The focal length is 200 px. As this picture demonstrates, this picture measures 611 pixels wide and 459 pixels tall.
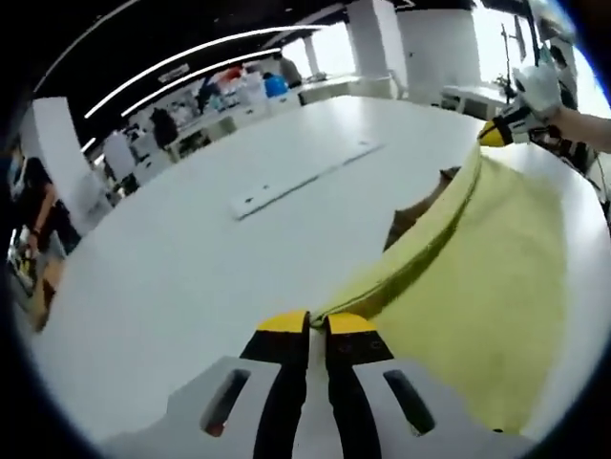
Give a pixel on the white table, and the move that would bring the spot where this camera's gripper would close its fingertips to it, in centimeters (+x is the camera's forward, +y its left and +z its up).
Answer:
[190, 277], offset (7.3, 14.0, -0.9)

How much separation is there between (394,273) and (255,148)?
468 millimetres

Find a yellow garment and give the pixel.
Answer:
(477, 277)

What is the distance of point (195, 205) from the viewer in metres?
0.328

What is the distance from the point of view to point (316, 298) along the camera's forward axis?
15.6 cm

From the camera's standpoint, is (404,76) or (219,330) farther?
(404,76)

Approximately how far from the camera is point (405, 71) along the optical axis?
2965 mm

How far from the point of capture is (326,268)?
0.177 meters

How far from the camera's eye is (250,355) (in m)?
0.066

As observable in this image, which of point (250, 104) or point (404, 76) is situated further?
point (404, 76)

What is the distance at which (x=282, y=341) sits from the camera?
7.7 centimetres

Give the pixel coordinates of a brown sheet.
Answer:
[412,215]

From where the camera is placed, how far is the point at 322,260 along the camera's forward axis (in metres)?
0.184

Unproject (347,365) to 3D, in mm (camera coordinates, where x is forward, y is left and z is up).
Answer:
(62, -13, -52)

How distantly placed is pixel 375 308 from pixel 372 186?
17.1 centimetres

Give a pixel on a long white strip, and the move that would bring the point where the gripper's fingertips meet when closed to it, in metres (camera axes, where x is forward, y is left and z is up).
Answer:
(305, 176), offset (0.184, 0.010, 0.127)

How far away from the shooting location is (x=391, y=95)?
2.637 m

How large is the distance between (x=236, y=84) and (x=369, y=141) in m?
5.504

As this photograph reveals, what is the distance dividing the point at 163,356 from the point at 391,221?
0.898 ft

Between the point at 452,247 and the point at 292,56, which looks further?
the point at 292,56

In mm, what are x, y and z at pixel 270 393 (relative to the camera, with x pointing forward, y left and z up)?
(45, 13, -51)
